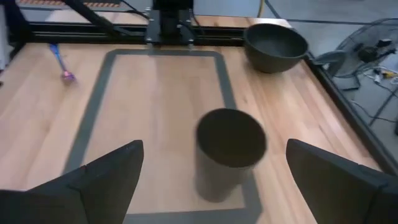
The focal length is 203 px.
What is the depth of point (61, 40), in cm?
50.6
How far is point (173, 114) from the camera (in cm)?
39.0
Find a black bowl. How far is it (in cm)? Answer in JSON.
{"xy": [275, 44], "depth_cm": 52.1}
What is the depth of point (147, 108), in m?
0.395
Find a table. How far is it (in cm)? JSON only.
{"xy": [168, 143], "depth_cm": 34.8}
